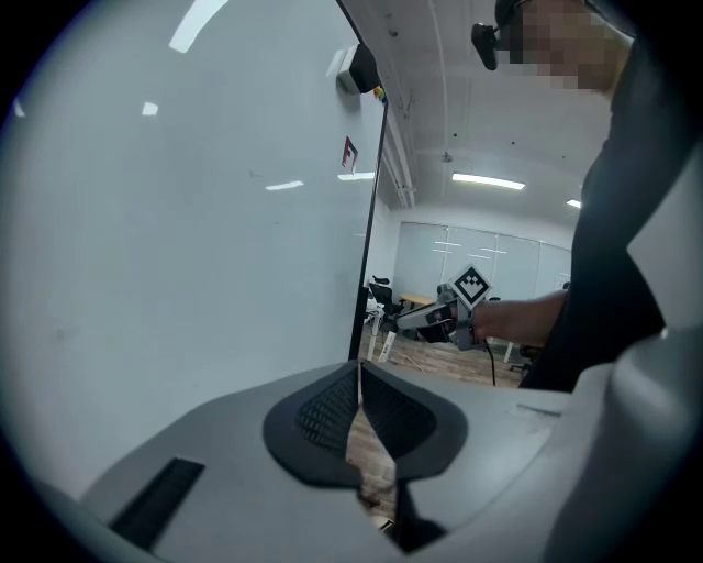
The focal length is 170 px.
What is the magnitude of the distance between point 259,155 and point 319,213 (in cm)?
10.7

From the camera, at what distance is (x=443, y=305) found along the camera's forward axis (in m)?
0.298

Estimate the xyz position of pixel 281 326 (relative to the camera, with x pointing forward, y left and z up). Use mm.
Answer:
(184, 84, -54)

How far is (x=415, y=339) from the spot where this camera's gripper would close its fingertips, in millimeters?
3141

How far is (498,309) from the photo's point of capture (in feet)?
0.871

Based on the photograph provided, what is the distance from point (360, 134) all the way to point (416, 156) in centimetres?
313.9

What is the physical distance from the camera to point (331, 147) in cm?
20.1

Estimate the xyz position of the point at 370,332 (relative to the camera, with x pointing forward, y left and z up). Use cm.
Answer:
(264.9, -29.2, -85.8)

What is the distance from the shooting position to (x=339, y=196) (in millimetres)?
251

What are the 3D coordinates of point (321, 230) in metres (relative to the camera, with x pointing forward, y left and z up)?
(0.225, 0.044, 0.071)

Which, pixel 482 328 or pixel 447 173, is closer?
pixel 482 328

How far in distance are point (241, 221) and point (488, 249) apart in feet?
13.274

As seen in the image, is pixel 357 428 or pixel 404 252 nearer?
pixel 357 428

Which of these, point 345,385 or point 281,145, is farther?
point 281,145

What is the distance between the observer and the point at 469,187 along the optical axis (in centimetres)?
288.3

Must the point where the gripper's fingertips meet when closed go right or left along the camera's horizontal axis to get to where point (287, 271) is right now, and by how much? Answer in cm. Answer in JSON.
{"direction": "left", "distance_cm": 8.2}

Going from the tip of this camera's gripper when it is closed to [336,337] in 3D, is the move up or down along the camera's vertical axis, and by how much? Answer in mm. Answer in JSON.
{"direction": "down", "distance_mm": 64}

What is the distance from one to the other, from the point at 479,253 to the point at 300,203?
3.888 m

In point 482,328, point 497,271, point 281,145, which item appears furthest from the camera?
point 497,271

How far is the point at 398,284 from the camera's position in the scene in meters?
3.568

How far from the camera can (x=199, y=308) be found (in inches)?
3.79

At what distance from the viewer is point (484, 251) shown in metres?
2.897

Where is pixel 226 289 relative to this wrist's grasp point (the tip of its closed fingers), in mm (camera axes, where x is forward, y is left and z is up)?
(7, 111, 46)

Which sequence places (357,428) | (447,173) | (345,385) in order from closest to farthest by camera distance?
1. (345,385)
2. (357,428)
3. (447,173)

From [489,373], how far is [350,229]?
285.7 cm

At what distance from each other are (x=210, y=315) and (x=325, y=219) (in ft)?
0.604

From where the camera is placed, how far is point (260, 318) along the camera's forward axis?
15.4 centimetres
